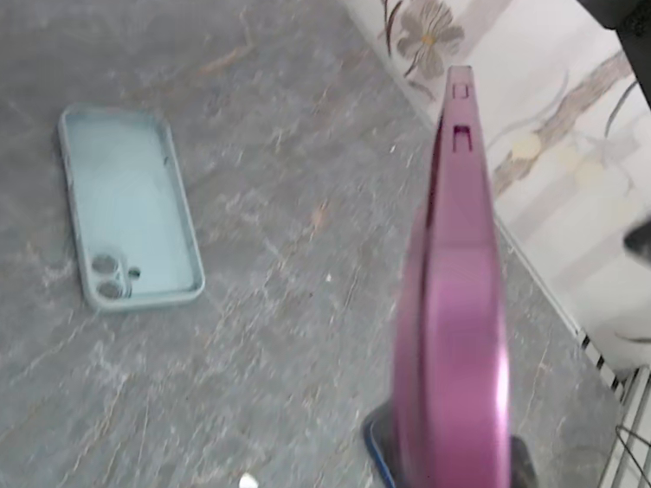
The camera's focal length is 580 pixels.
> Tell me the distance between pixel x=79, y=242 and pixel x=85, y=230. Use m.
As the crow flies, pixel x=79, y=242 to pixel x=85, y=230 is 0.013 metres.
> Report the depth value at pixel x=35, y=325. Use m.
Looking through the camera, pixel x=35, y=325 is about 0.399 metres away.
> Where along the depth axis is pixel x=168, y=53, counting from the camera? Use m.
The camera is separated from pixel x=168, y=53 by 0.555 metres.
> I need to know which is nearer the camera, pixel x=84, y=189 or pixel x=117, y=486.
Comparing pixel x=84, y=189 and pixel x=117, y=486, the smaller distance from the camera belongs to pixel x=117, y=486.
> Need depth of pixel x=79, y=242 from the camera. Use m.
By my estimate, pixel x=79, y=242 is 0.428 metres from the camera.
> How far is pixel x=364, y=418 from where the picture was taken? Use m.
Measured from the camera, pixel x=364, y=418 is 0.483 metres away.
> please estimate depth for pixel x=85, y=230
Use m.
In this image, the depth of pixel x=85, y=230 is roughly 0.439 metres.
